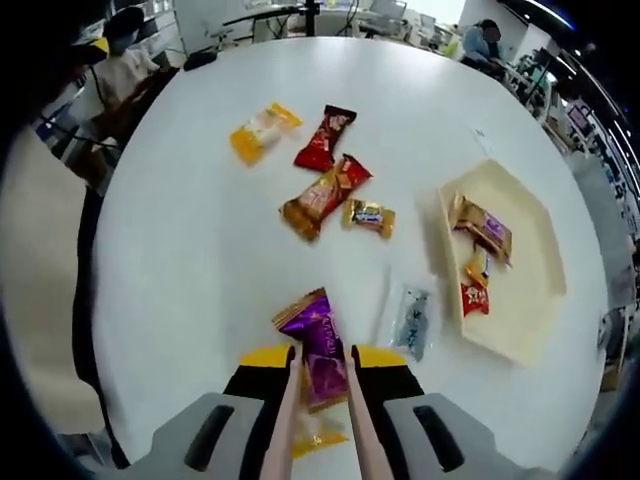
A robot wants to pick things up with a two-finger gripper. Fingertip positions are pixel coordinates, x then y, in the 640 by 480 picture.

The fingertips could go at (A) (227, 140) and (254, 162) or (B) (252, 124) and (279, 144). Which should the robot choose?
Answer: B

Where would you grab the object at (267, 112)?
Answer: [[237, 127], [273, 152]]

